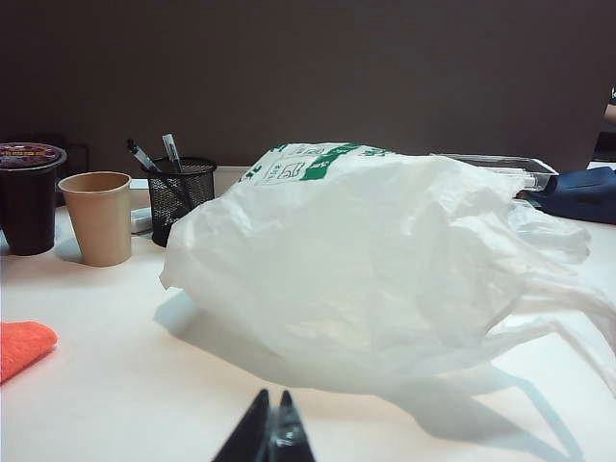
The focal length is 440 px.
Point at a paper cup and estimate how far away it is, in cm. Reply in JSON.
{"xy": [98, 217], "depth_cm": 47.2}
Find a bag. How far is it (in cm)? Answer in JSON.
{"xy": [385, 261], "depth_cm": 31.4}
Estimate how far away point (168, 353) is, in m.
0.371
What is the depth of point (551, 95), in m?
0.792
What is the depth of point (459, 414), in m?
0.324
